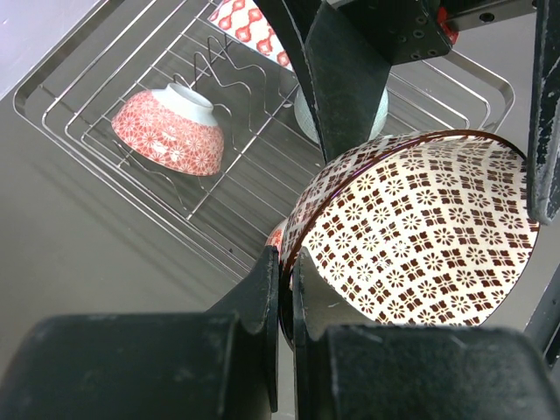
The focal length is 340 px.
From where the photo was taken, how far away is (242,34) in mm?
334

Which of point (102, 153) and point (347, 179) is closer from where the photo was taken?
point (347, 179)

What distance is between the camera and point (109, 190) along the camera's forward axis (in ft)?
1.39

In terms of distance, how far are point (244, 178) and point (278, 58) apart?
0.477 feet

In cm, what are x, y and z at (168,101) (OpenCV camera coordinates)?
(-10.8, -10.2, 31.7)

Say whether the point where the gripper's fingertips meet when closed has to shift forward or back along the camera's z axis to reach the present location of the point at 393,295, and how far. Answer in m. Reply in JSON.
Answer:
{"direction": "forward", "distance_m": 0.032}

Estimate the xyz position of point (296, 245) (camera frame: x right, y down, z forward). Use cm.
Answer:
(0.4, 1.2, 11.6)

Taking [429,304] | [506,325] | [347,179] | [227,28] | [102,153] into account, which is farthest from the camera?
[102,153]

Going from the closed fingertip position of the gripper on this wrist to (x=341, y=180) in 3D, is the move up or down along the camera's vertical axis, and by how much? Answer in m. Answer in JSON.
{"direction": "up", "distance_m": 0.029}

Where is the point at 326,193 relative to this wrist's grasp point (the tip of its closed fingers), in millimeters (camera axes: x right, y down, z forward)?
(13, -25, -33)

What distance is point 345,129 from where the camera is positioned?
7.04 inches

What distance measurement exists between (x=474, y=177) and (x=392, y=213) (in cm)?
4.2

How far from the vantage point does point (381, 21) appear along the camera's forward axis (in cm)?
16.5

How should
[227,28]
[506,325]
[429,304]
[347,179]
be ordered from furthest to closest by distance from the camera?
[506,325]
[227,28]
[429,304]
[347,179]

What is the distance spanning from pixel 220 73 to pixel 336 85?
0.33 m

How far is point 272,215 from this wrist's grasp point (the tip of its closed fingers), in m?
0.27

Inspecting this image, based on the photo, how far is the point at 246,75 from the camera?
456 millimetres

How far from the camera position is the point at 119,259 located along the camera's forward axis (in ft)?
1.32

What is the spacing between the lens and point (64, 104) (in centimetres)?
44.5

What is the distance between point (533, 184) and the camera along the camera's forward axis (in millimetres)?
109

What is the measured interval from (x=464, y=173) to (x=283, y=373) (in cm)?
30.6

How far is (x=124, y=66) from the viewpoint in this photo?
18.18 inches

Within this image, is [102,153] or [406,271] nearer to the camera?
[406,271]

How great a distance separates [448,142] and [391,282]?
0.277 ft

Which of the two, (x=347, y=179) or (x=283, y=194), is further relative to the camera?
(x=283, y=194)

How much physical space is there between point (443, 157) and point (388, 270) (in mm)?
66

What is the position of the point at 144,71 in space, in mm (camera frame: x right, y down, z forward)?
(-189, -188, 458)
